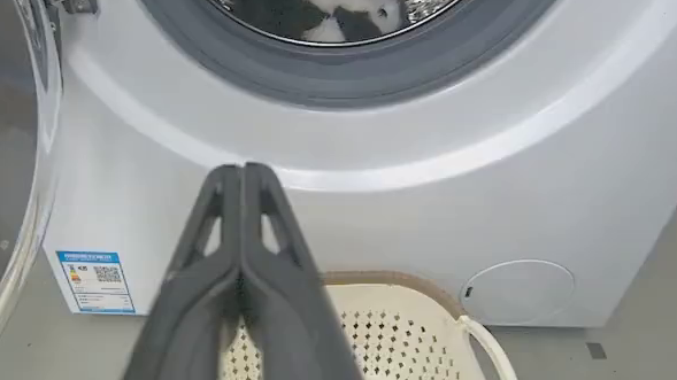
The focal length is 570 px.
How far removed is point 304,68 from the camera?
18.72 inches

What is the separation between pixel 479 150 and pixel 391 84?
0.328 feet

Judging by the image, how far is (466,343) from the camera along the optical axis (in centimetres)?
51.7

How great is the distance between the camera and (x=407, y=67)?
0.461 metres

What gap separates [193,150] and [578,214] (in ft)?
1.159

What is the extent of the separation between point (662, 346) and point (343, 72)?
503 millimetres

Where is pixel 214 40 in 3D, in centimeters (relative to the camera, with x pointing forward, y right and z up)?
(43.3, -9.9, 11.9)

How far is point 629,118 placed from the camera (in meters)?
0.474

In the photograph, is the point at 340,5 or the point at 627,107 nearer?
the point at 627,107

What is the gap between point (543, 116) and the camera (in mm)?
484

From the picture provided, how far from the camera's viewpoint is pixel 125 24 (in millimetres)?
414

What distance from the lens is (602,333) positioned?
706mm

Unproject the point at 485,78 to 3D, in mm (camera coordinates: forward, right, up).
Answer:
(466, 116, 90)

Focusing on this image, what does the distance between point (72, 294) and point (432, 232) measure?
40.1 cm

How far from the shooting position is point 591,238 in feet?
1.869

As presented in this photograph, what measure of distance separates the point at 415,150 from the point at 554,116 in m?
0.113

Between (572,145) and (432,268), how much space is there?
182mm

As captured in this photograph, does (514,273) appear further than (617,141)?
Yes

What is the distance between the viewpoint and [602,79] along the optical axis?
1.505 feet

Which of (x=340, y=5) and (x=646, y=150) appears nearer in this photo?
(x=646, y=150)

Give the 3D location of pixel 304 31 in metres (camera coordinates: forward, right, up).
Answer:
(0.616, -0.038, 0.176)
